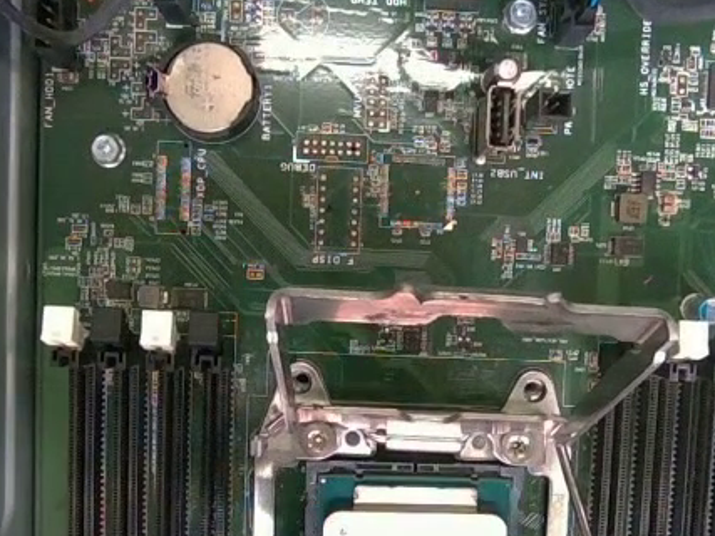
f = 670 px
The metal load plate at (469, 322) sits 15.9 centimetres from the camera.
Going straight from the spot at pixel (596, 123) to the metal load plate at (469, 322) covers 5.6 centimetres.
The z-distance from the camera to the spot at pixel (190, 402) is 15.5 centimetres.
